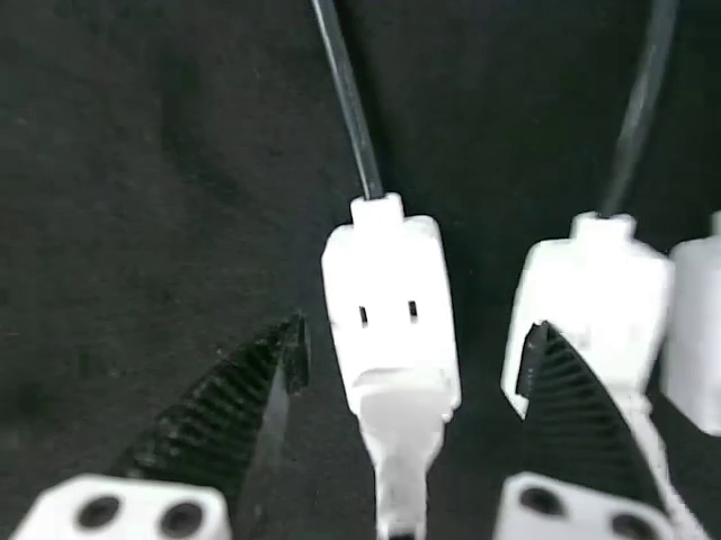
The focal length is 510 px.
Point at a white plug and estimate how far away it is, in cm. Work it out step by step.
Location: (384, 261)
Edge pixels: (343, 376), (457, 358)
Size in the image = √((457 - 343)² + (376 - 358)²) = 115 px
Physical size ≈ 2.8 cm
Depth = focal length · physical size / size in the image = 510 · 2.8 / 115 = 12.4 cm
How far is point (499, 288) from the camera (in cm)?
13.4
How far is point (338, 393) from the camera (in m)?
0.151
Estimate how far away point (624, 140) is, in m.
0.119
